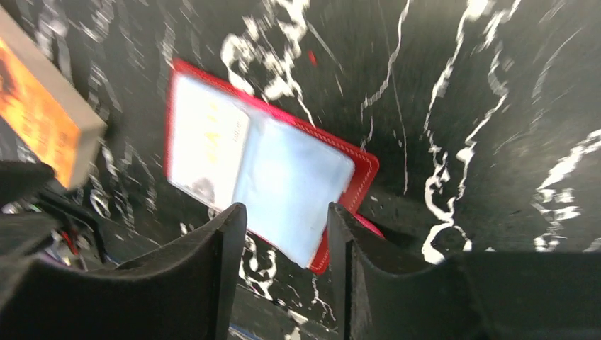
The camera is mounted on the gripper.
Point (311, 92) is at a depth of 7.2 inches.
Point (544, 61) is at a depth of 5.1 inches.
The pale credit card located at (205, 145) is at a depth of 8.7 inches.
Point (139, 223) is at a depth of 12.9 inches.
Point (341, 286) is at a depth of 4.2 inches.
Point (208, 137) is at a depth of 8.6 inches.
